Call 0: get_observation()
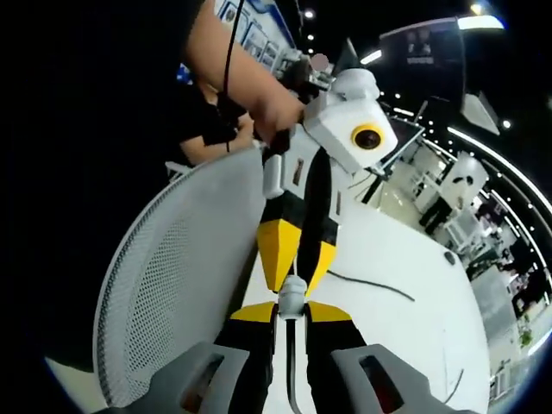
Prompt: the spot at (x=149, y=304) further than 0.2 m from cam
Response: nope

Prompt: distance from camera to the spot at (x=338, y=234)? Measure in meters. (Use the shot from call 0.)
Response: About 0.479 m from the camera.

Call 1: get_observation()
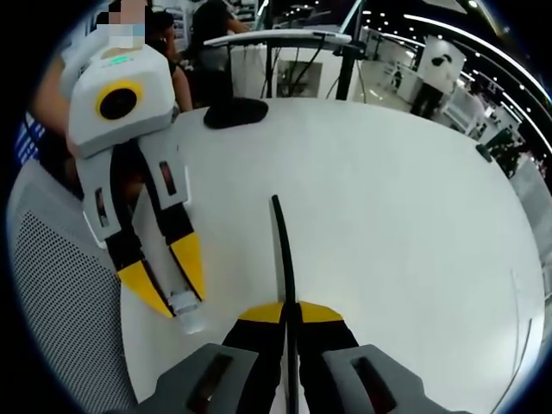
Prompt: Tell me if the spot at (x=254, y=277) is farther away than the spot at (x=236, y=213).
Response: nope

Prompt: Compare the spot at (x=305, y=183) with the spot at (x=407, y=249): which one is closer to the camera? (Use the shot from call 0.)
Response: The spot at (x=305, y=183) sits closer.

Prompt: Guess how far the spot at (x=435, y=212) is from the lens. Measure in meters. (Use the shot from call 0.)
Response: It's roughly 2.527 m from the lens.

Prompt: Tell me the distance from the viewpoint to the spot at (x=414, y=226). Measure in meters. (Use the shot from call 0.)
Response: 2.689 m, roughly.

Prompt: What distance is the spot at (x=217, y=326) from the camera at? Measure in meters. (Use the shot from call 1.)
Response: Somewhere near 0.109 m.

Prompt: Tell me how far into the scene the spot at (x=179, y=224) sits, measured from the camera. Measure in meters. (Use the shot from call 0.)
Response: It's 0.193 m away.

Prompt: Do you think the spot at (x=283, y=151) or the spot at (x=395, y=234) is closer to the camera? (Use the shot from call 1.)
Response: Should be the spot at (x=395, y=234).

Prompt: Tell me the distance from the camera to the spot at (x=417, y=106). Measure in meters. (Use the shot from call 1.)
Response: The spot at (x=417, y=106) sits about 2.082 m away.

